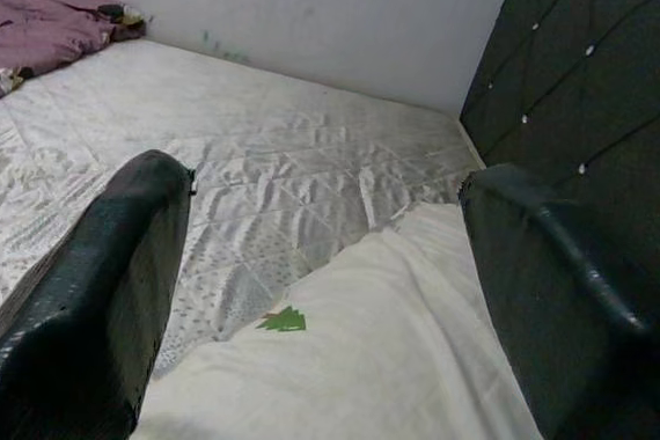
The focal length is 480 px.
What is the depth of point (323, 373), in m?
0.374
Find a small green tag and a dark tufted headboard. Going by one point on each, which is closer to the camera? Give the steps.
Small green tag: at (291, 321), depth ≈ 43.3 cm
Dark tufted headboard: at (563, 103), depth ≈ 90.2 cm
Comparison: 43.3 < 90.2
Closer: small green tag
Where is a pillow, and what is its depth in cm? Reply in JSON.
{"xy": [378, 347], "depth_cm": 39.2}
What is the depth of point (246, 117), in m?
1.166
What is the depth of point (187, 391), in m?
0.388
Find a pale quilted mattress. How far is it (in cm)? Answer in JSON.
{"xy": [306, 165], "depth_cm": 101.4}
